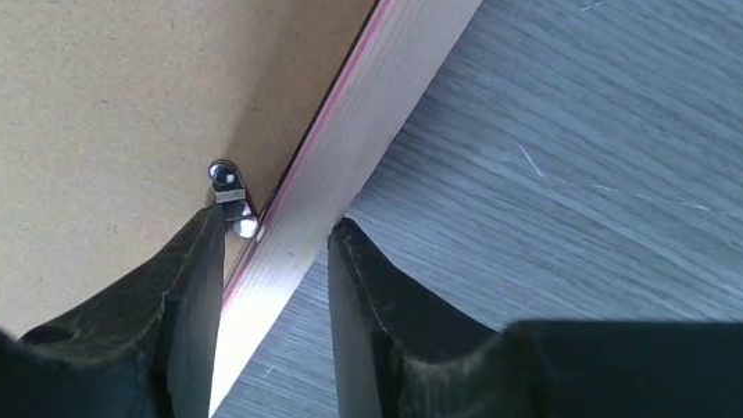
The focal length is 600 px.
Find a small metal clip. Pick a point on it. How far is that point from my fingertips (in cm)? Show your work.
Where the fingertips would meet: at (275, 224), depth: about 14.9 cm
Small metal clip: at (229, 188), depth: about 14.1 cm
Ahead = object depth - fingertip depth = 14.1 - 14.9 = -0.8 cm
Right of the fingertips: about -1.1 cm
Down from the fingertips: about -0.9 cm
Distance = sqrt(ahead^2 + right^2 + down^2) = sqrt((-0.8)^2 + (-1.1)^2 + (-0.9)^2) = 1.6 cm
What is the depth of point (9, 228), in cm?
16.0
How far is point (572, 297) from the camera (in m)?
0.17
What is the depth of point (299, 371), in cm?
20.6
